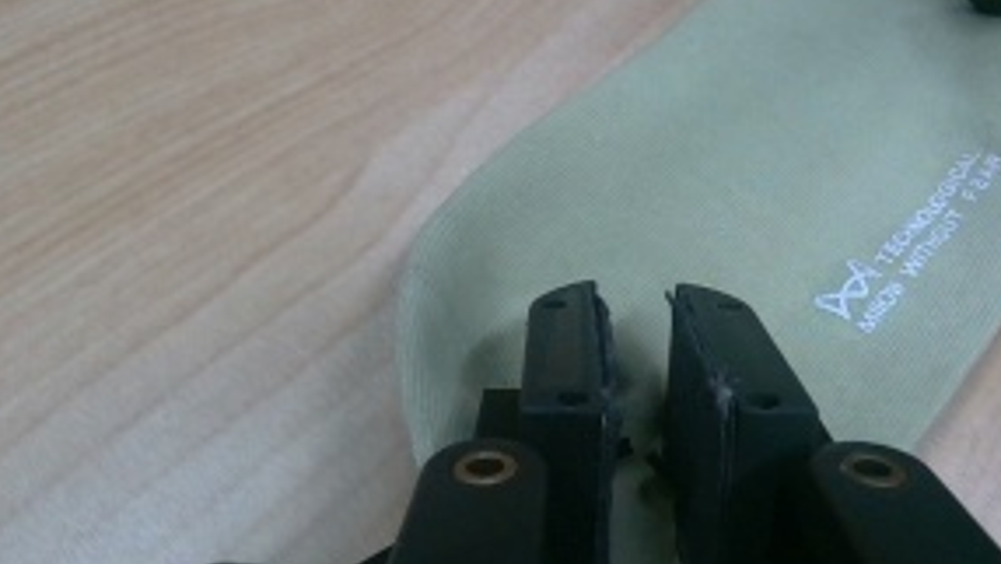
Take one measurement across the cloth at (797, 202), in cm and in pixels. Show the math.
Actual size ~ 7.2 cm
Edge pixels: (647, 52), (964, 369)
Size in the image = sqrt((964 - 647)**2 + (369 - 52)**2) = 448 px
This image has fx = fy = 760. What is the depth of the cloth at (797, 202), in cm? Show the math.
Distance = focal length * actual size / size in the image = 760 * 7.2 / 448 = 12.2 cm
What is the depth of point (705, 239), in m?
0.110
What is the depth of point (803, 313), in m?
0.106
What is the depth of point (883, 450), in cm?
7.2
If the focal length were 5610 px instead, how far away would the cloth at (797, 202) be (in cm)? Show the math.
Distance = focal length * actual size / size in the image = 5610 * 7.2 / 448 = 90.2 cm
